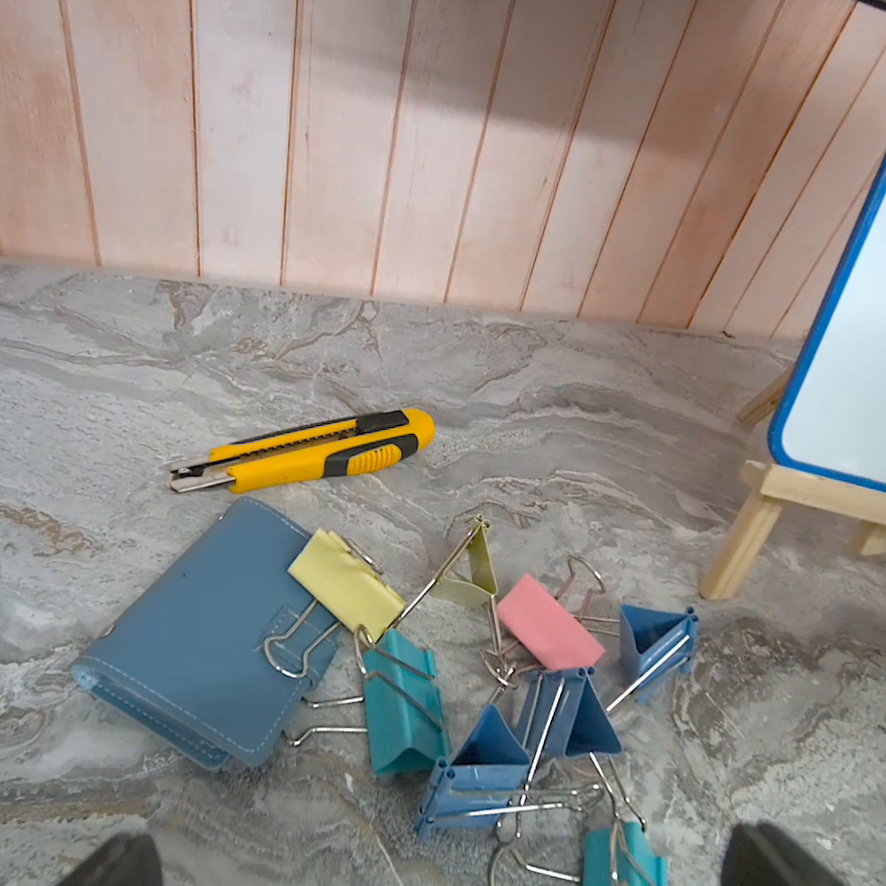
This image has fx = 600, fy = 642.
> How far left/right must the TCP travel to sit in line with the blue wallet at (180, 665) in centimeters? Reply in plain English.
Best guess: 9.9cm to the left.
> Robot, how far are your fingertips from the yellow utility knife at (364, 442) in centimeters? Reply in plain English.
Estimated at 26.3cm.
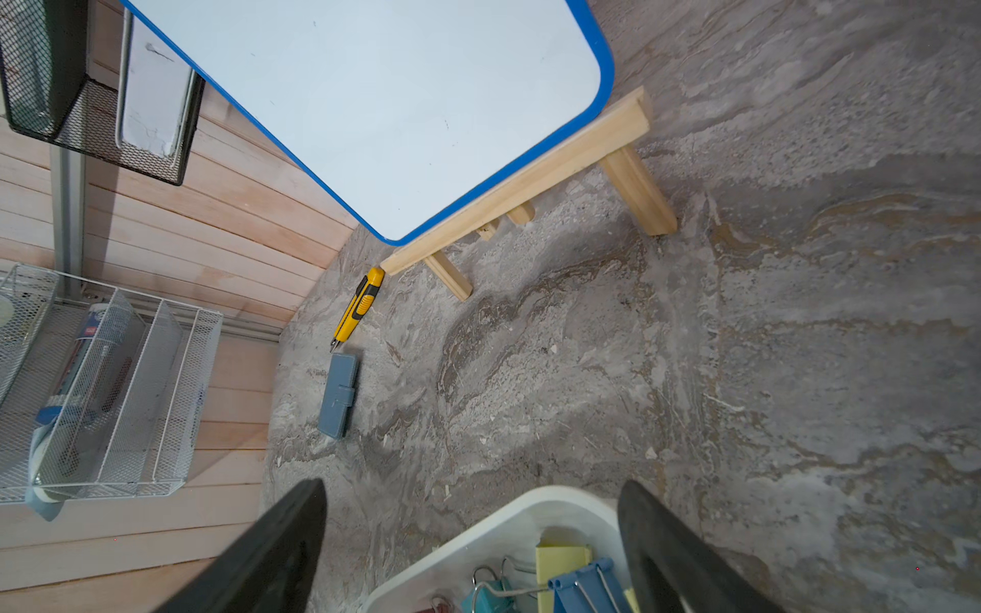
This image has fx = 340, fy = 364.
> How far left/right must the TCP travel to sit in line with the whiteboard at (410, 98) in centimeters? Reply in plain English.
Best guess: 3.7cm to the left.
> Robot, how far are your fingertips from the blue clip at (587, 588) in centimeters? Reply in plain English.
Estimated at 12.4cm.
